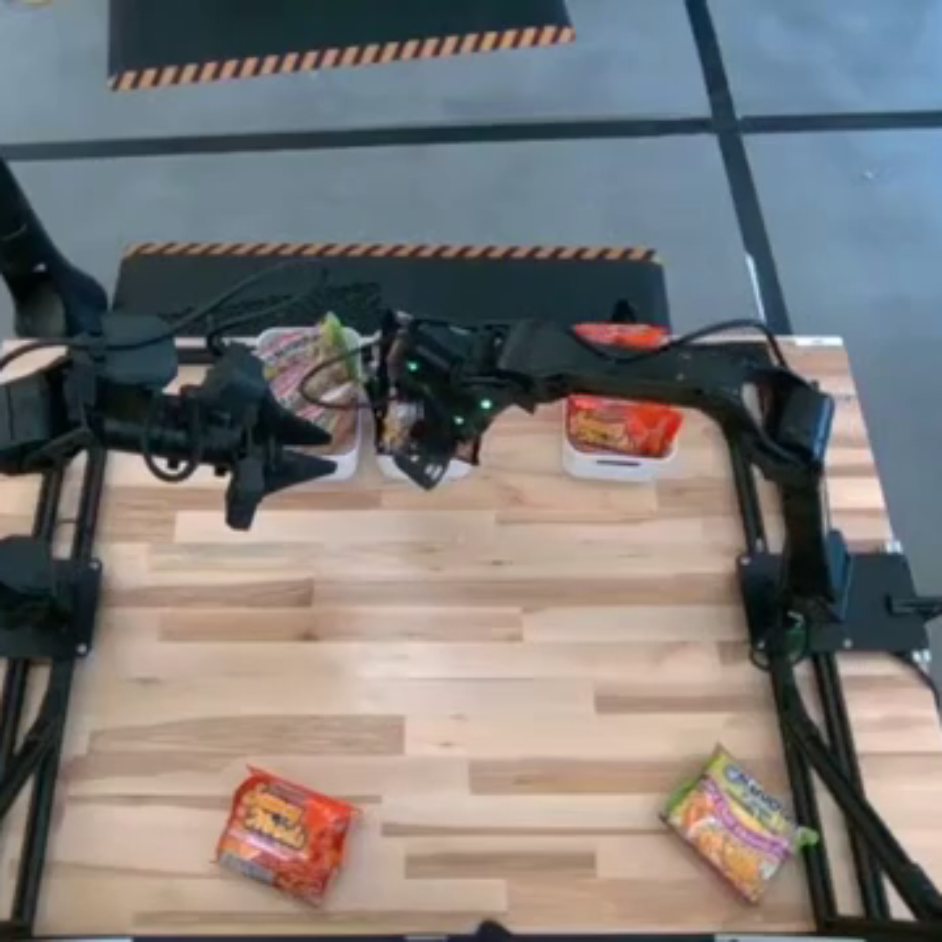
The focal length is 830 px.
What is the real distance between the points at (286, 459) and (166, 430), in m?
0.103
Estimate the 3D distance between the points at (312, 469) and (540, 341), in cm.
24.5
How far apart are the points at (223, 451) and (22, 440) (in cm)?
15.9
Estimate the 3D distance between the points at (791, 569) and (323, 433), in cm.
52.7
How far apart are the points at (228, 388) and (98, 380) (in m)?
0.101
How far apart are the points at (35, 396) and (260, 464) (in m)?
0.186
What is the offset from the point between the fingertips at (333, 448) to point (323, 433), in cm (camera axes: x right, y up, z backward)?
-1.1, 1.5, -0.8
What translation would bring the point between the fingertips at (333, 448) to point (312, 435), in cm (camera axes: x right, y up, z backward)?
-2.1, 1.3, -0.9
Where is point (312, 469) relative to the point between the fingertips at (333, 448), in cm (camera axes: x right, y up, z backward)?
-1.7, -2.0, 2.6
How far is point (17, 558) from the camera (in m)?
0.889
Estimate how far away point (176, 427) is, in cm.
70.3
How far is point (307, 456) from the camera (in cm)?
74.3
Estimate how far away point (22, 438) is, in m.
0.649
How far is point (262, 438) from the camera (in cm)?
78.8
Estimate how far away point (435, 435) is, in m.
0.943
